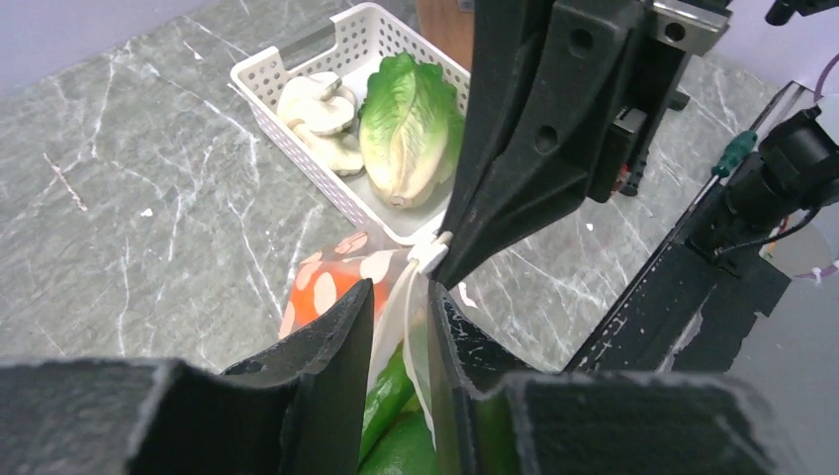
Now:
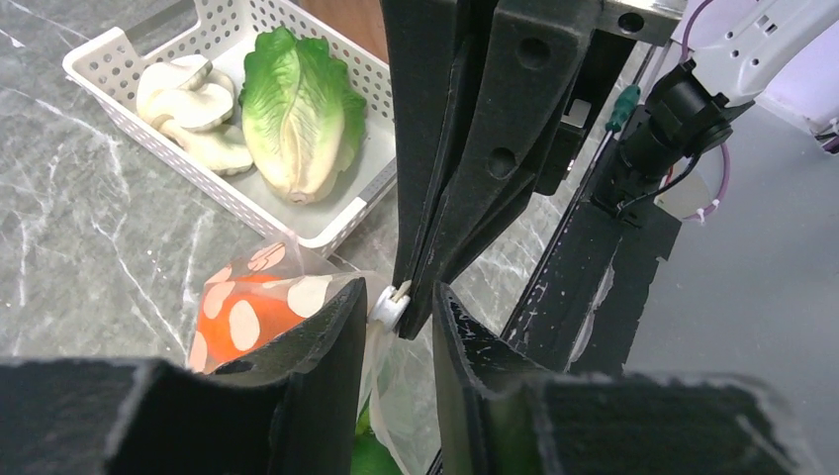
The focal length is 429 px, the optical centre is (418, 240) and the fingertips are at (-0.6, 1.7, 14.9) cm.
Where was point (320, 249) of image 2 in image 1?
[408, 247]
